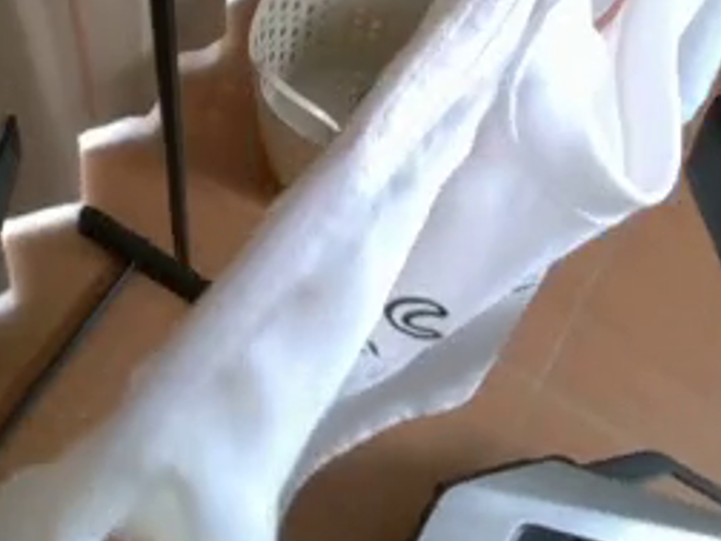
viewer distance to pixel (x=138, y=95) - 1.43 m
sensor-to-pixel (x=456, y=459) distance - 1.38 m
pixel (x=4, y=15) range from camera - 0.97 m
